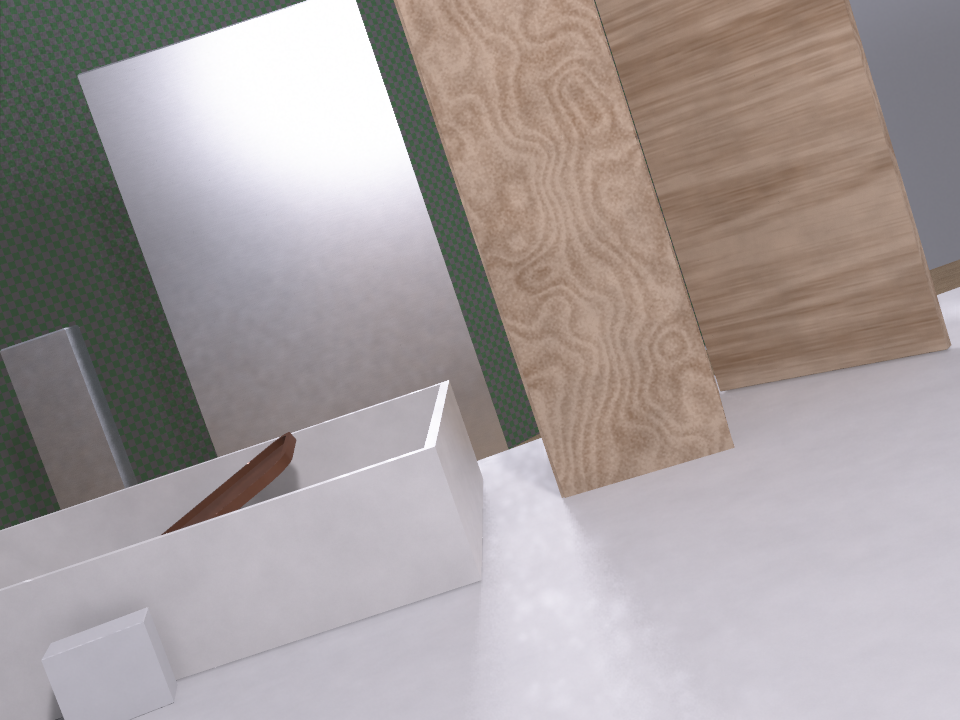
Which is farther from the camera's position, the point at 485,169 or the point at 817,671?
the point at 485,169

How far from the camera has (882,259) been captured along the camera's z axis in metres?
1.36

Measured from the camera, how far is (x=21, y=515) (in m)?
4.03

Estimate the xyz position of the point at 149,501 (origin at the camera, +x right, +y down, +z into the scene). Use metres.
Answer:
(-0.376, 0.161, 1.490)

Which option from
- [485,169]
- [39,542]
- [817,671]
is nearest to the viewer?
[817,671]

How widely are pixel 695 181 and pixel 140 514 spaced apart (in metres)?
0.73

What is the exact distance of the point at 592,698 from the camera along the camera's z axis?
2.562 feet

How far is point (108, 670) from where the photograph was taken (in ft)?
3.42

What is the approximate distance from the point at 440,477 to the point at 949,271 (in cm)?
538.4

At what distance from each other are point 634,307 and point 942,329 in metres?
0.35

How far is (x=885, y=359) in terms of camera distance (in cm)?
139.3

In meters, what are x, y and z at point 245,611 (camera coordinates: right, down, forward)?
(-0.197, 0.211, 1.103)

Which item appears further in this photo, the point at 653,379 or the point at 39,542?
the point at 39,542

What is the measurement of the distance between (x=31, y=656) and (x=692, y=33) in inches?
35.81

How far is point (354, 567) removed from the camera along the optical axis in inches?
43.20

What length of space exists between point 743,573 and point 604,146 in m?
0.48

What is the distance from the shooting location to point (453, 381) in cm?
328.0

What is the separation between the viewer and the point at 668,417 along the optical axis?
1259 millimetres

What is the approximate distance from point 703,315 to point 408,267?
1.80 m

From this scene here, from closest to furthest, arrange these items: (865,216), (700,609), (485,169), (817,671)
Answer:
(817,671) < (700,609) < (485,169) < (865,216)

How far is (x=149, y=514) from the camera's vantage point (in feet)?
4.90

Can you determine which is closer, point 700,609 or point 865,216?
point 700,609

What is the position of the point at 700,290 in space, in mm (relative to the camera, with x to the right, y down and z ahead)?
(252, -80, 1502)
